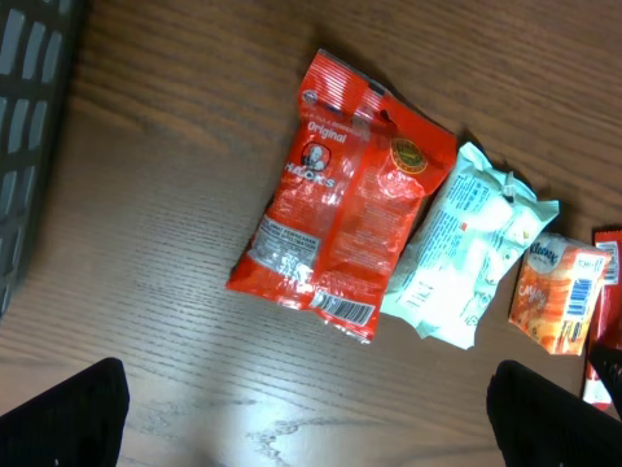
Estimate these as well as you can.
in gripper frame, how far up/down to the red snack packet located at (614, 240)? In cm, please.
down 7 centimeters
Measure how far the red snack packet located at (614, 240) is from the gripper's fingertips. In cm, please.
33 centimeters
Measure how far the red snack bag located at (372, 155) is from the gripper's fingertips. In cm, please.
19 centimeters
